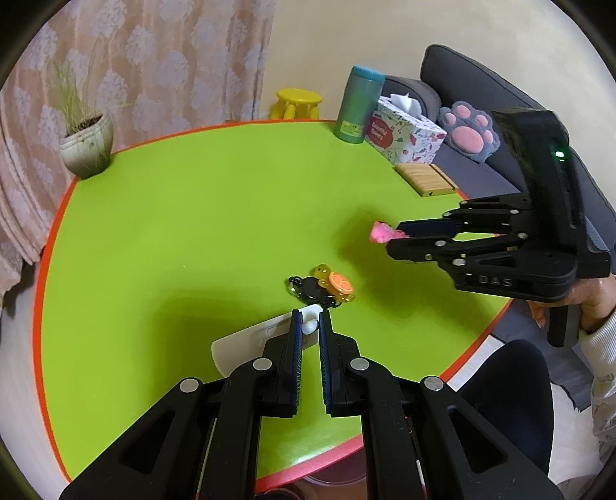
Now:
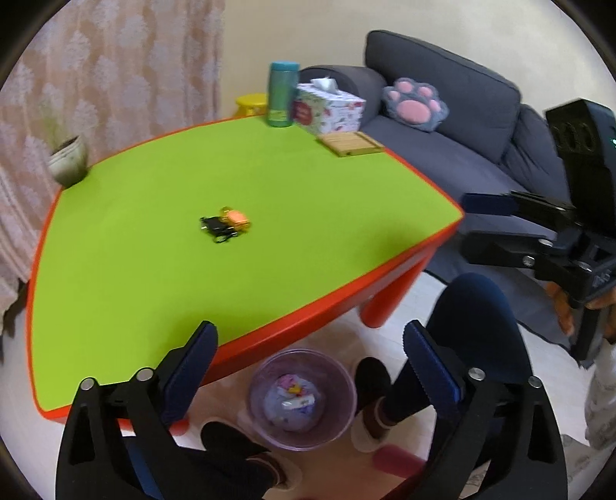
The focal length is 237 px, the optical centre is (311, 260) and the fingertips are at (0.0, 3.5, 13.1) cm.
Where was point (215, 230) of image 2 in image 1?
[311, 298]
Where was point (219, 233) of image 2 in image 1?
[316, 302]
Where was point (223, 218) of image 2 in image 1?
[322, 282]
